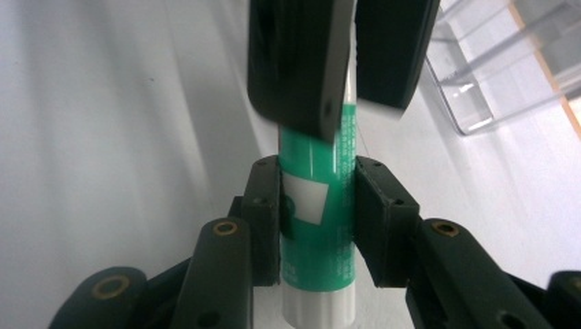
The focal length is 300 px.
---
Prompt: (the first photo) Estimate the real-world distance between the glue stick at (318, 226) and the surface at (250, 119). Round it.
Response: 0.07 metres

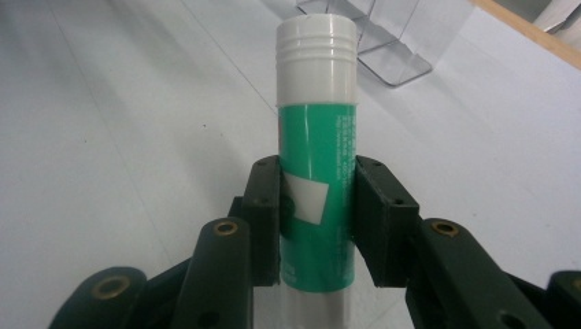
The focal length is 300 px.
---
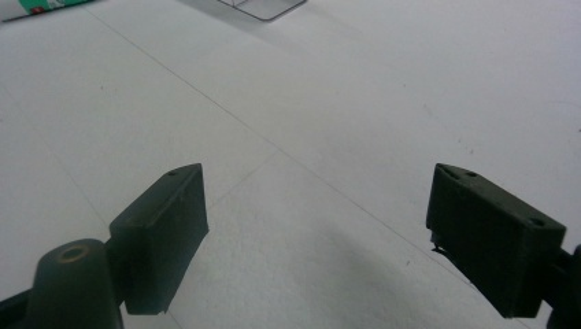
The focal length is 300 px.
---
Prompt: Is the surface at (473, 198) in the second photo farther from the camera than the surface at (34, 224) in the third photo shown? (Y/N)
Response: Y

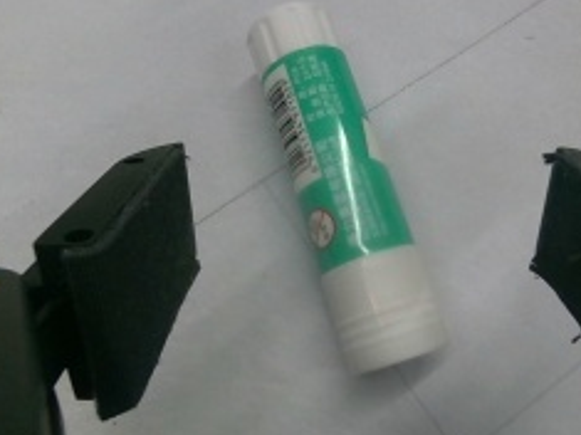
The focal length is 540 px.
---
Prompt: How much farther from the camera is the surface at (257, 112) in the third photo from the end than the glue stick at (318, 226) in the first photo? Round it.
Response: 0.10 metres

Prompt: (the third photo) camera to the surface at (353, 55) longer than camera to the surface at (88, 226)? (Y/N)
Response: Y

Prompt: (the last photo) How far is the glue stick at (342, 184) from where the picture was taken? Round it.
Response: 0.13 metres

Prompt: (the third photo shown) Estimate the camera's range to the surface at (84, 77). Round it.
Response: 0.22 metres

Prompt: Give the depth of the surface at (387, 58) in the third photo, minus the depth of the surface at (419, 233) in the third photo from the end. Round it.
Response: 0.15 metres

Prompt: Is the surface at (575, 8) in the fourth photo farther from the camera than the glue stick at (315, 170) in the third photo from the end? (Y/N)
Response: Y

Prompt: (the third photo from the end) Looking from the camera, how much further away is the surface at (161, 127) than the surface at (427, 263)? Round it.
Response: 0.11 metres

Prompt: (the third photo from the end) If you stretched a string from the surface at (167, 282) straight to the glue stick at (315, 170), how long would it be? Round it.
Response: 0.05 metres

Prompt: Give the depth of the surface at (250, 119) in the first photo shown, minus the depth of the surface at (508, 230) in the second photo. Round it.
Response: -0.03 metres

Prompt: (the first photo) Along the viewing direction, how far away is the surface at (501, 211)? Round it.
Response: 0.21 metres

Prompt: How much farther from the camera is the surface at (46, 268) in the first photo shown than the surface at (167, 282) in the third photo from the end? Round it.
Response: 0.03 metres

